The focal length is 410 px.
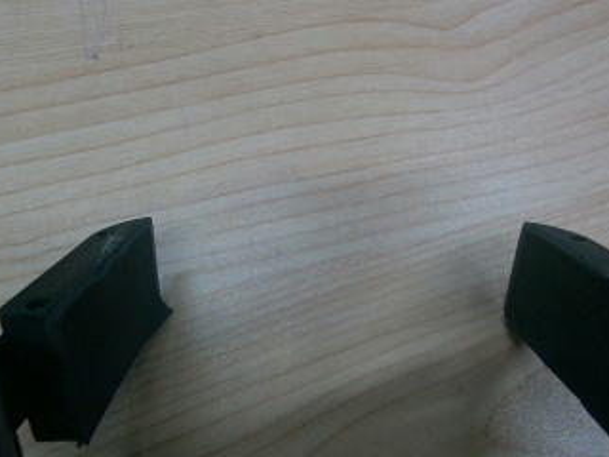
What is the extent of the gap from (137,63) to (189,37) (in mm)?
20

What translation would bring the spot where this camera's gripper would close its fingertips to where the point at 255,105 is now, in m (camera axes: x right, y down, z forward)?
(-0.022, -0.046, 0.014)

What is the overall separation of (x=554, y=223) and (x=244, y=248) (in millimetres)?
83

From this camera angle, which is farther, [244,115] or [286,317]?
[244,115]

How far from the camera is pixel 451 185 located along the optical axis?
116 mm

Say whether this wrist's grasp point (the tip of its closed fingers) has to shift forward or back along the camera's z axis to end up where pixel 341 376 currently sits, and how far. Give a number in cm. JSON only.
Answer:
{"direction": "back", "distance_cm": 2.0}

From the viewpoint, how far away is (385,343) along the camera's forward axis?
0.10 metres

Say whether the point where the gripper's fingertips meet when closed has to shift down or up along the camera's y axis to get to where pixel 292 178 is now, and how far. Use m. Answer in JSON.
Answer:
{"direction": "up", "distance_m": 0.022}

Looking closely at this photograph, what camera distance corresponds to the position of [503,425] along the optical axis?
0.294ft

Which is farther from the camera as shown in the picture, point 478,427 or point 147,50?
point 147,50

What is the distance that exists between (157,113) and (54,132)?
0.03 metres

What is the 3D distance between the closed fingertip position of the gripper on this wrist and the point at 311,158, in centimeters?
2.9

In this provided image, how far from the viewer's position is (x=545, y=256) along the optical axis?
0.08 meters

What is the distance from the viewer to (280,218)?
11.1 centimetres

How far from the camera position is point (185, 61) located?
0.14 m

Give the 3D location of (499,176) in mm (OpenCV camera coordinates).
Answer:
(55, -15, 118)

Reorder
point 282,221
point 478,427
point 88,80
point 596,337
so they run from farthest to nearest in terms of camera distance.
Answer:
point 88,80
point 282,221
point 478,427
point 596,337

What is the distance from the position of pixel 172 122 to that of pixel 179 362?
0.07m

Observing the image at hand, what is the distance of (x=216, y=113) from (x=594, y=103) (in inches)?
4.65

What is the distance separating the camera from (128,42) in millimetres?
139

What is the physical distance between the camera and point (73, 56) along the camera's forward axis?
0.445ft

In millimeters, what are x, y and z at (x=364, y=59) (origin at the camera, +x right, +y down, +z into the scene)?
(20, -56, 137)

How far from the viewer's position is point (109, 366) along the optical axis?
0.07 metres

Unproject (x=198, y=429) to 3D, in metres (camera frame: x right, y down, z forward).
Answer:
(-0.023, 0.043, 0.088)

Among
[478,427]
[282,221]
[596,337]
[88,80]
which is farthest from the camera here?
[88,80]

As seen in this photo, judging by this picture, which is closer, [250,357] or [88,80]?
[250,357]

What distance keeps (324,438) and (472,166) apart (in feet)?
0.27
